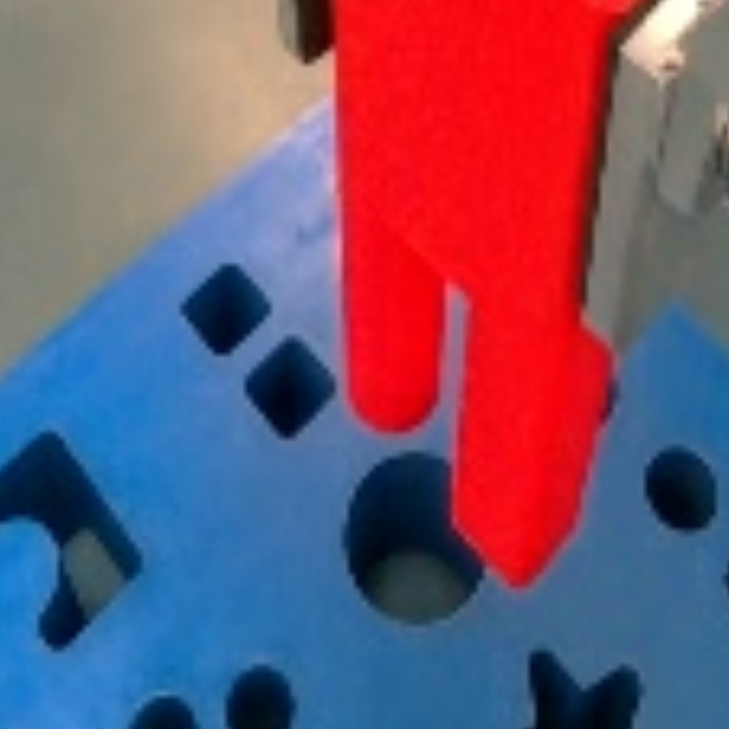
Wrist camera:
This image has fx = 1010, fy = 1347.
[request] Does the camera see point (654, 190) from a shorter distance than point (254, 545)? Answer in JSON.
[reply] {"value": true}
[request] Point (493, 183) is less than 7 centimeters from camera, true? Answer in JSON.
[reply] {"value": false}
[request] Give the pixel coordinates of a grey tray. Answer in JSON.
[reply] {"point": null}
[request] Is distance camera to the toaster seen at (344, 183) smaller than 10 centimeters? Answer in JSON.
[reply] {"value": null}
